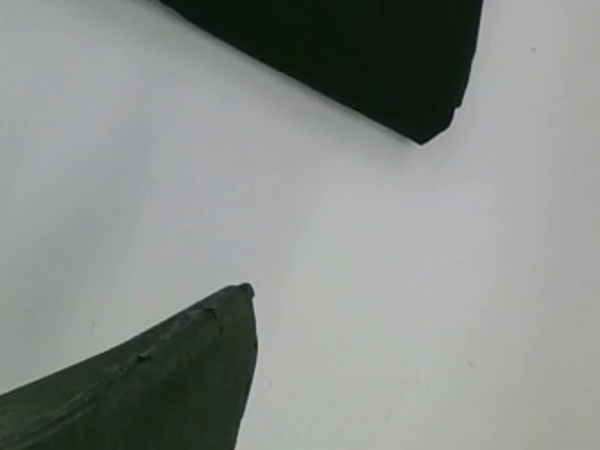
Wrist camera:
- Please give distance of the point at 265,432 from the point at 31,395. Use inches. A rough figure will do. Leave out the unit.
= 10
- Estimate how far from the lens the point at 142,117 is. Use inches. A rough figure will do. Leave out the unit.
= 15
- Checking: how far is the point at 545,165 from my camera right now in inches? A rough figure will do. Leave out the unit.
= 18
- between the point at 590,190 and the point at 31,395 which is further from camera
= point at 590,190
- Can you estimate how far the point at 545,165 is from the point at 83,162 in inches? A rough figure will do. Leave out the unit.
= 10
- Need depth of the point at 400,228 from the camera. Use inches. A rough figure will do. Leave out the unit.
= 16
